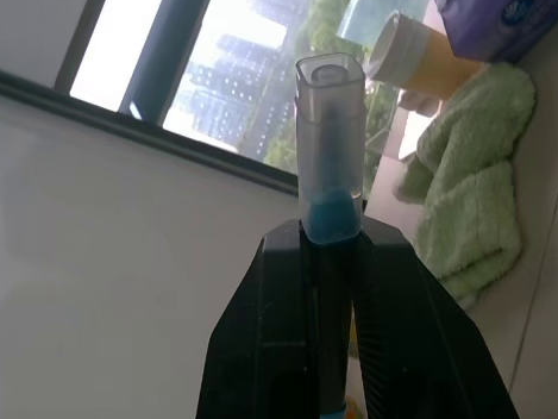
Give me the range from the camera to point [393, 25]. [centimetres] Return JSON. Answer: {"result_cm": 43.5}
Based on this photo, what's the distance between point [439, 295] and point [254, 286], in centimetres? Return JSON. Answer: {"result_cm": 2.8}
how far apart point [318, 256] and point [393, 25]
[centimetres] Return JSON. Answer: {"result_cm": 40.5}
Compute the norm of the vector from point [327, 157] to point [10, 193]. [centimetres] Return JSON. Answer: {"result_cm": 69.8}
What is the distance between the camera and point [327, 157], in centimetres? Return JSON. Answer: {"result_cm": 8.1}
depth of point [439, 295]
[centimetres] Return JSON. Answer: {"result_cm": 7.1}
